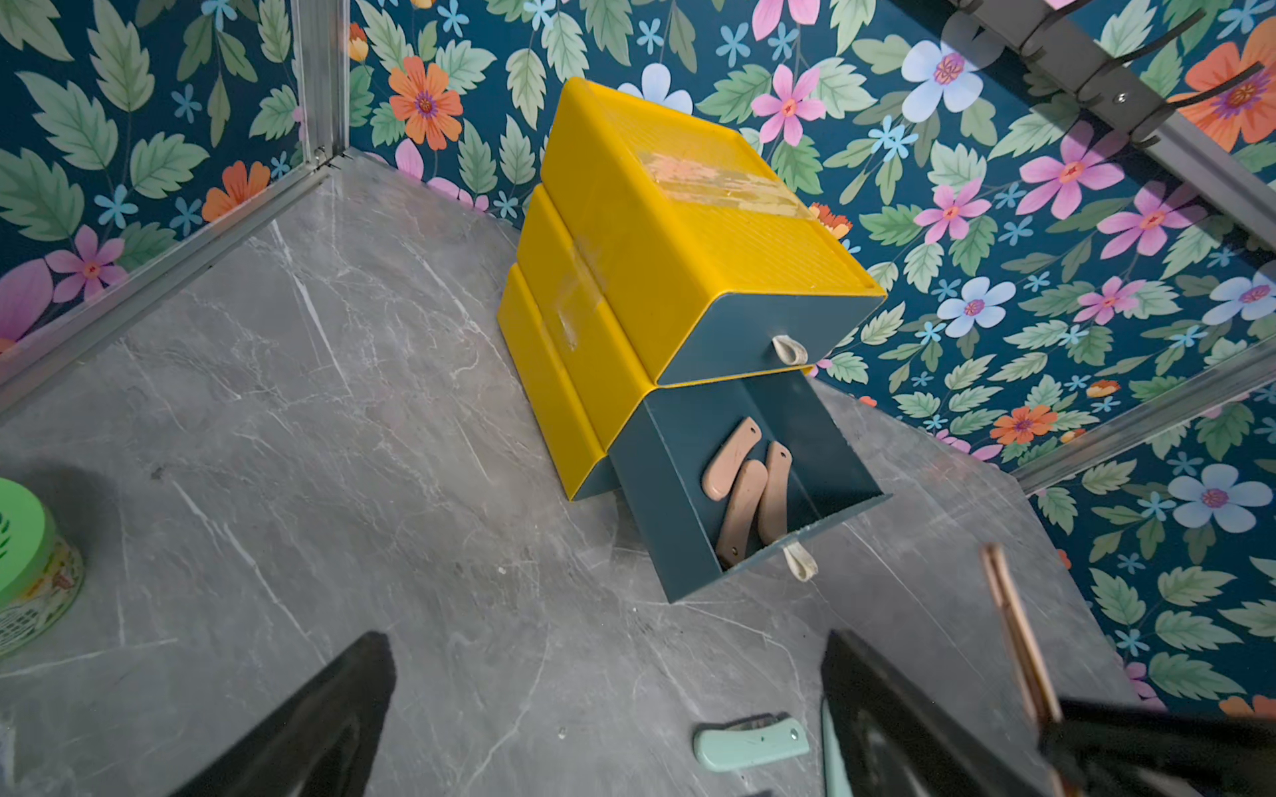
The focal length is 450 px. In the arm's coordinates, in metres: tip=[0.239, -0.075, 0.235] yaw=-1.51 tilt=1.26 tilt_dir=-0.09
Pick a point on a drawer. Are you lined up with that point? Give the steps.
Drawer: at (684, 422)
Going straight down, the gripper lands at: (443, 772)
Offset right in the image ≈ 0.126 m
Offset up in the image ≈ 0.214 m
Image right, in the arm's axes = (cos(yaw), sin(yaw)) = (cos(-1.51), sin(-1.51)) = (0.061, -0.998)
Image up, in the arm's axes = (-sin(yaw), cos(yaw)) = (0.998, 0.061)
Move = offset right * image right + offset up * image up = 0.126 * (0.061, -0.998) + 0.214 * (0.998, 0.061) = (0.221, -0.113) m
New position = tip + move = (0.239, -0.075) + (0.221, -0.113) = (0.460, -0.188) m
Length of the move = sqrt(0.221^2 + (-0.113)^2) = 0.248 m
Lined up (within 0.02 m)? 0.248 >= 0.02, so no
